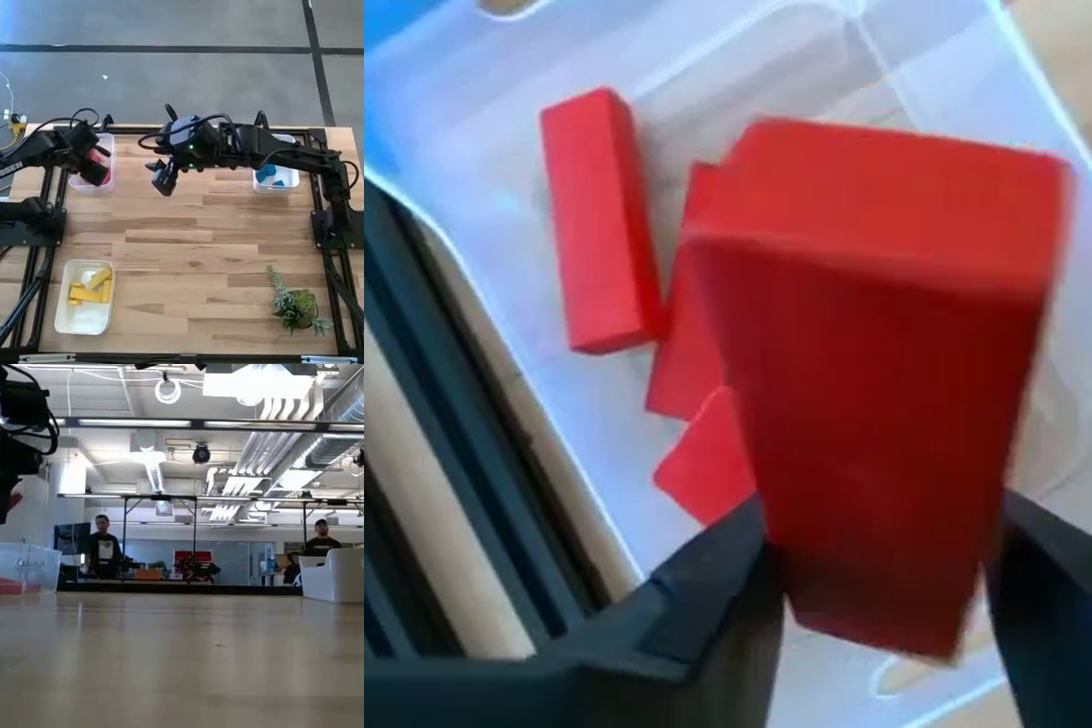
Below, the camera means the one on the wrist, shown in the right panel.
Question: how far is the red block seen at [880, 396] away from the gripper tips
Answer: approx. 5.0 centimeters

